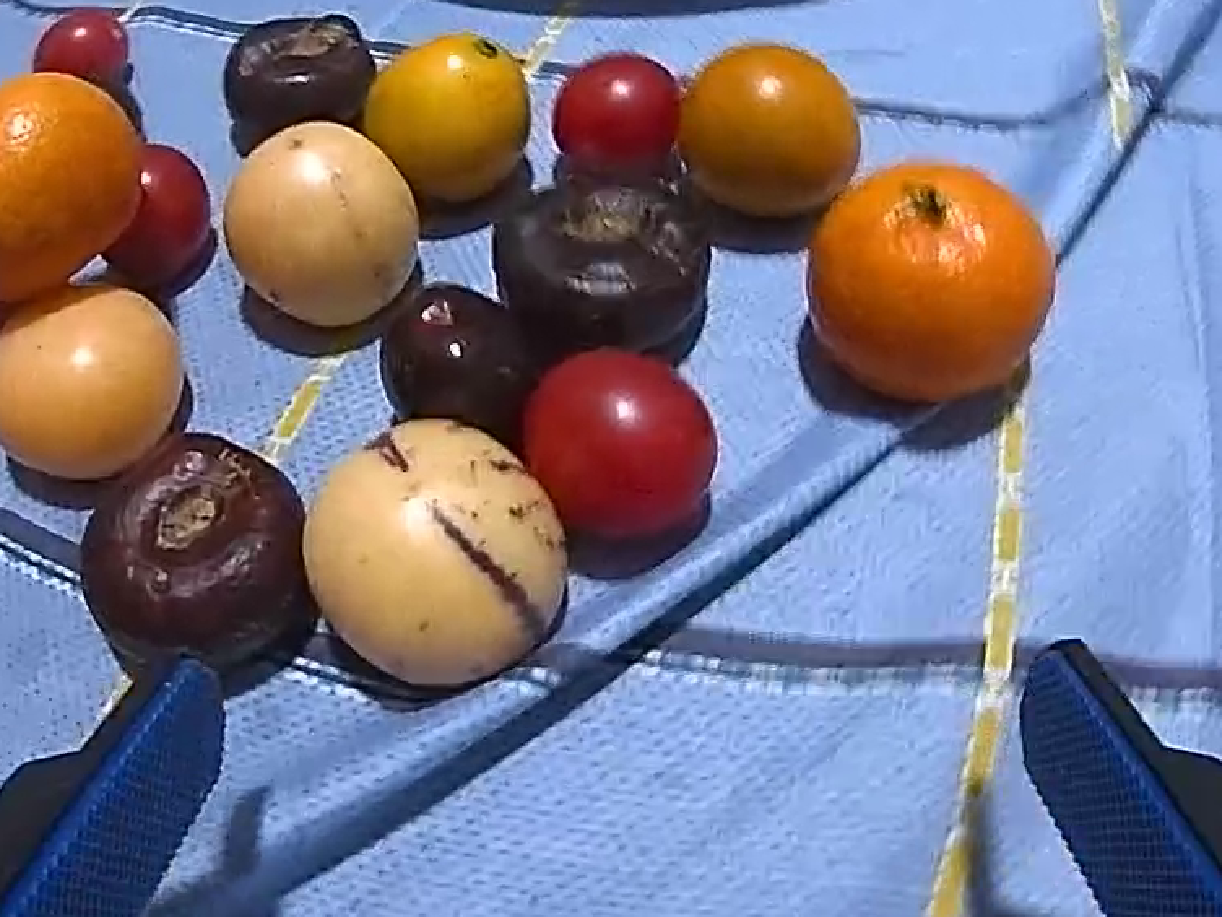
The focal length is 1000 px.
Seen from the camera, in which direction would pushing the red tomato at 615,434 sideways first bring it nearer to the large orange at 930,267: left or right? Right.
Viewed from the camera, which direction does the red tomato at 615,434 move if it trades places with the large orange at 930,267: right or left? Right.
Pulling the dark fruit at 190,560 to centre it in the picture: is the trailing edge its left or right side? Left.
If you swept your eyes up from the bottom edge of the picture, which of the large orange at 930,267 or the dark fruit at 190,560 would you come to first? The dark fruit.
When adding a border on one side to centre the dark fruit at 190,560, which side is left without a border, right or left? Right.
